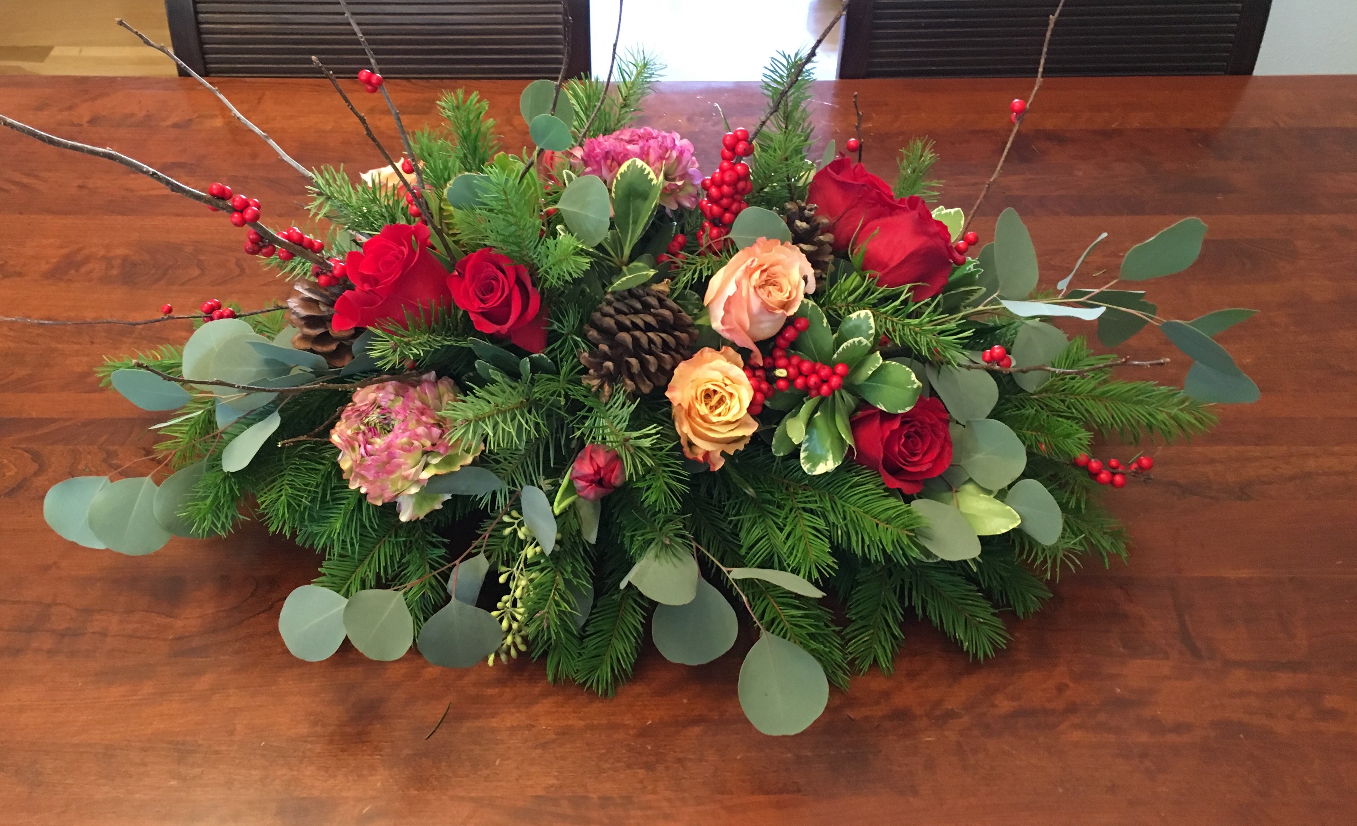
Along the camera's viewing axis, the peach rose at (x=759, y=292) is 26 inches out.
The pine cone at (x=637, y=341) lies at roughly 26 inches from the camera.
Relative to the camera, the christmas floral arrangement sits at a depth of 28 inches.
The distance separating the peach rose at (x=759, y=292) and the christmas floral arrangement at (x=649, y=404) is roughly 4 inches.
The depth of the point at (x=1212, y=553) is 31 inches.
